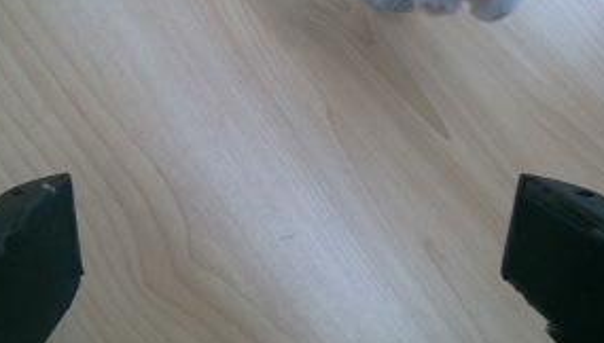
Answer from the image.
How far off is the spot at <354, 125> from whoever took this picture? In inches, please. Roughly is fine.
11 in
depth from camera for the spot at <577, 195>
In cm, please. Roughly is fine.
8 cm
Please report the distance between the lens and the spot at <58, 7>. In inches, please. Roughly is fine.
9 in
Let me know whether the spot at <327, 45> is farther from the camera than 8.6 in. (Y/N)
Y
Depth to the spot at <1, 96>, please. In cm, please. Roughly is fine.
22 cm
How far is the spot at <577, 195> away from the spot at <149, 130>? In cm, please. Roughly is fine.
20 cm
